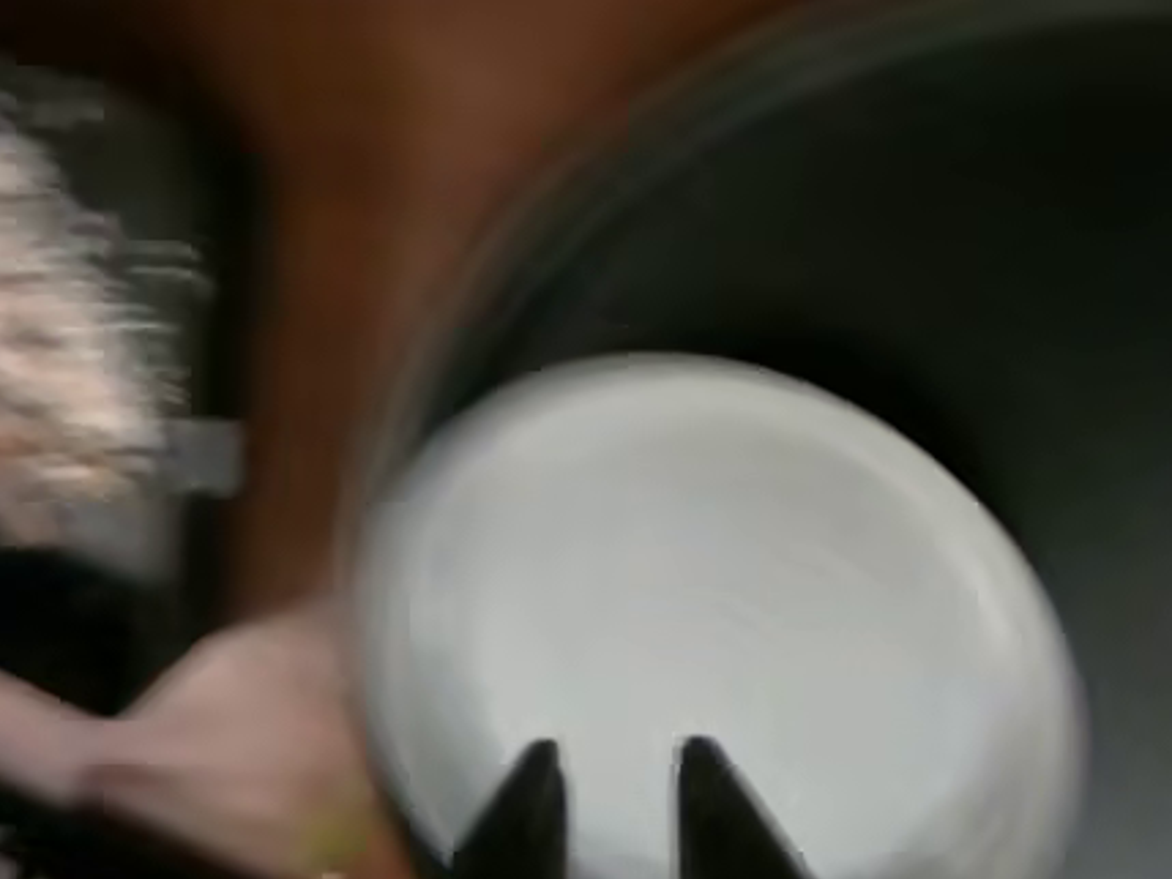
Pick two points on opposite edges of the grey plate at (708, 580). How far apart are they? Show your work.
Actual span: about 20.3 cm
Edge pixels: (359, 587), (1082, 703)
Span in the image = sqrt((1082 - 359)^2 + (703 - 587)^2) = 732 px
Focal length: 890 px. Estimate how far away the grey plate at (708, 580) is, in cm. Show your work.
Distance from the camera = focal length * actual span / span in the image = 890 * 20.3 / 732 = 24.7 cm
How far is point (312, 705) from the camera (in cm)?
29.6
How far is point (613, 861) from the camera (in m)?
0.271
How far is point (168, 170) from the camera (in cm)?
25.7
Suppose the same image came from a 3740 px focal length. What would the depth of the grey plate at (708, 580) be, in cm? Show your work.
Distance from the camera = focal length * actual span / span in the image = 3740 * 20.3 / 732 = 103.7 cm
